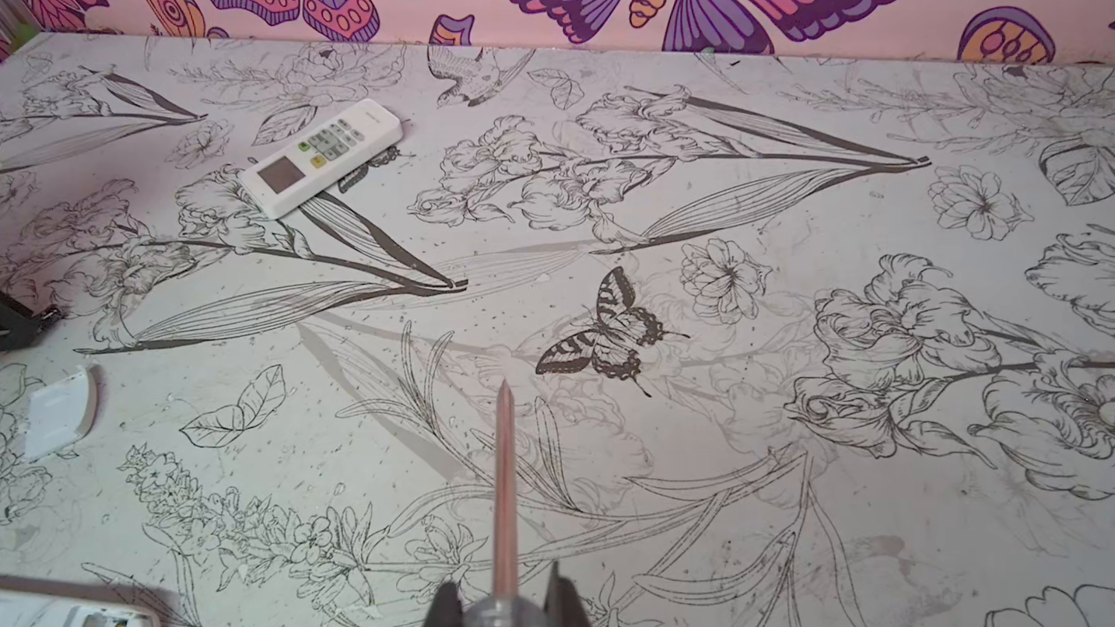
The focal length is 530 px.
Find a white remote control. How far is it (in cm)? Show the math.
Pixel: (345, 141)
Endpoints: (254, 198), (388, 111)
Size in the image = √((388 - 254)² + (198 - 111)²) = 160 px
Physical size ≈ 12.8 cm
Depth = focal length × physical size / size in the image = 530 × 12.8 / 160 = 42.4 cm
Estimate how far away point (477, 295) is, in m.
0.351
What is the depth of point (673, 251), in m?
0.353
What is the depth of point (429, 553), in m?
0.264
